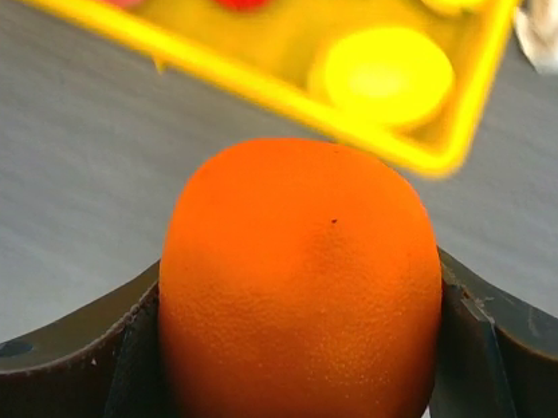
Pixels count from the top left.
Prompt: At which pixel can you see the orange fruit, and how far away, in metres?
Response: (301, 296), 0.095 metres

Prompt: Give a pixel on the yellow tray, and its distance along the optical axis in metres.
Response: (230, 75), 0.288 metres

